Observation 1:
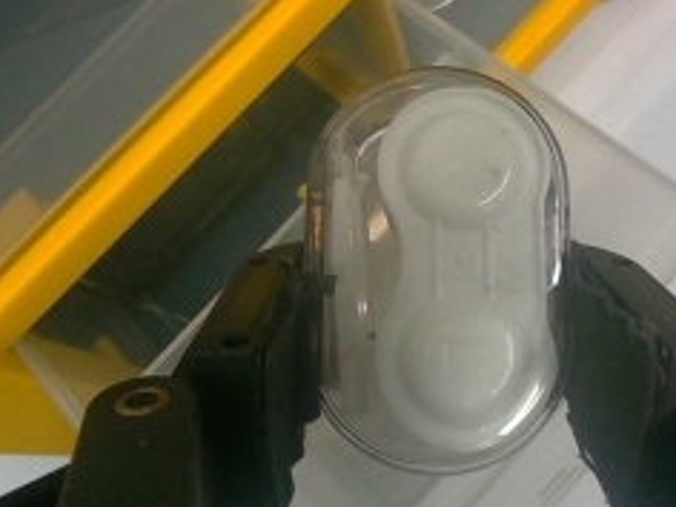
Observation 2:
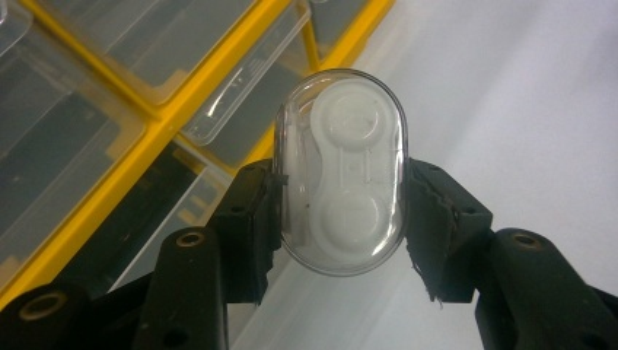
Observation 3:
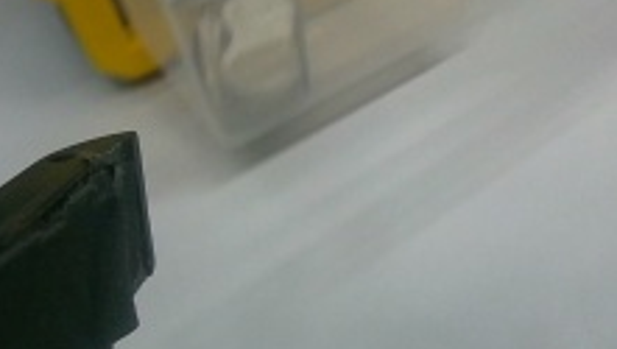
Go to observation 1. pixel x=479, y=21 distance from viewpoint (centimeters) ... 20.4
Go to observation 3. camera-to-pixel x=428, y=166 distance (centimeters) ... 22.7
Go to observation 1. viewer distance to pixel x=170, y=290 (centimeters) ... 23.8
